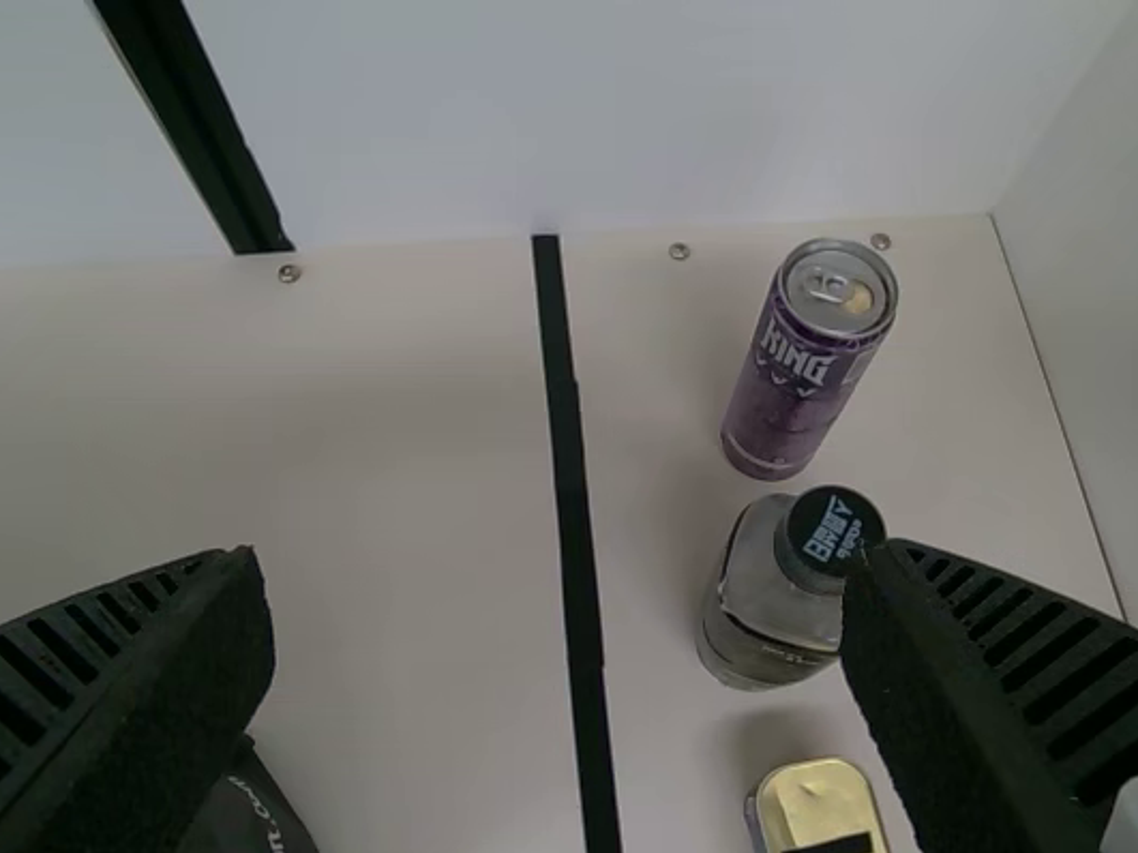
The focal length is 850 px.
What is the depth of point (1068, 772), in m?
0.072
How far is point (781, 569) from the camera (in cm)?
32.5
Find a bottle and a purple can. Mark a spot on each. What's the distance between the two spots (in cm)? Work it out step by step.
Bottle: at (770, 631), depth ≈ 34.7 cm
Purple can: at (826, 320), depth ≈ 36.9 cm
Offset in the image plane ≈ 13.6 cm
Depth offset = 36.9 - 34.7 = 2.2 cm
Total distance = √(offset in the image plane² + depth offset²) = √(13.6² + 2.2²) = 13.8 cm
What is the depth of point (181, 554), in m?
0.469
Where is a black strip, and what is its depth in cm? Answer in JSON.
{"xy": [155, 37], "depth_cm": 40.4}
